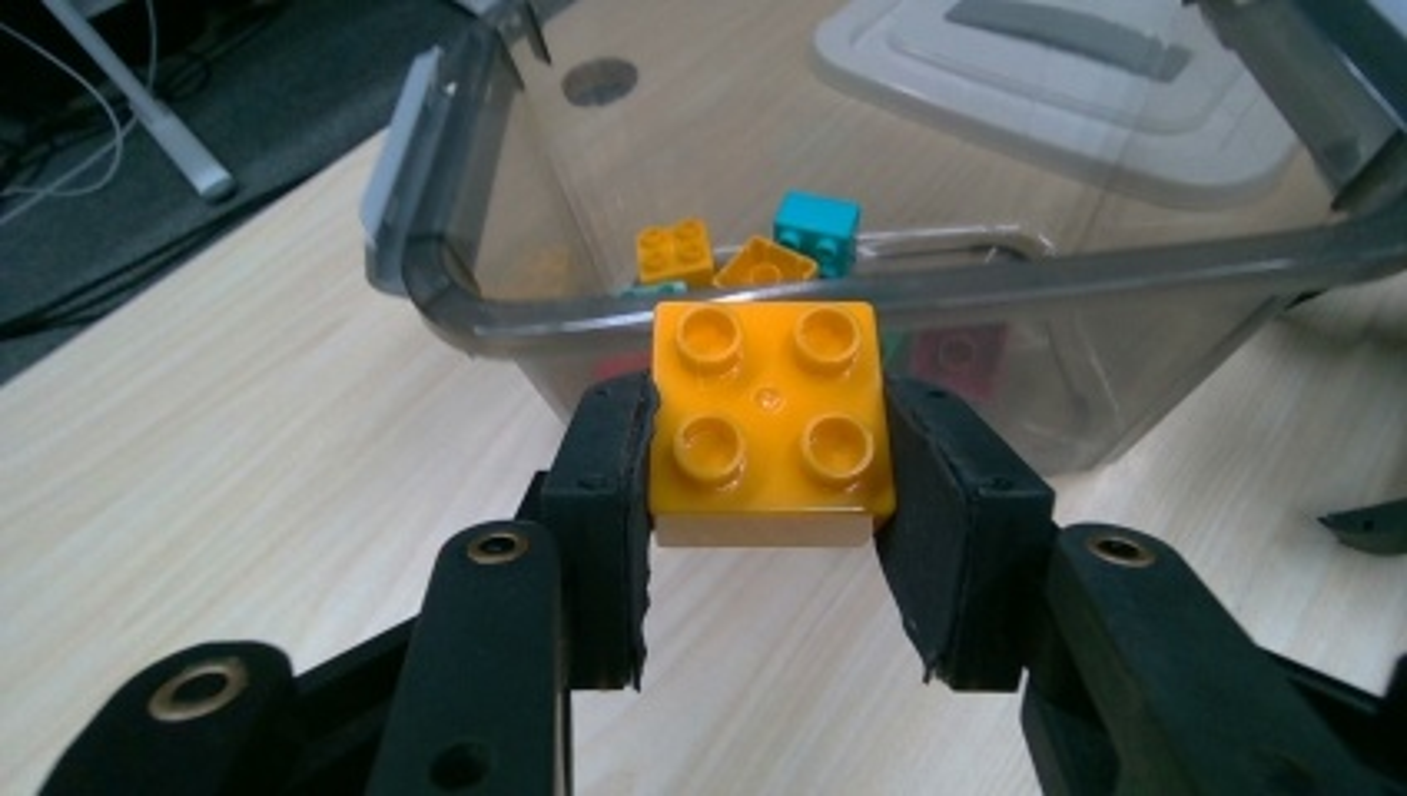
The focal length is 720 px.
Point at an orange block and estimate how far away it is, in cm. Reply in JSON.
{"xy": [768, 446], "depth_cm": 9.8}
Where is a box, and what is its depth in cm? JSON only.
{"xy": [1096, 233], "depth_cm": 32.0}
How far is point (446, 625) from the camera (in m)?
0.060
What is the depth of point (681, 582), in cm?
25.6
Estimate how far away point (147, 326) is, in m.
0.367
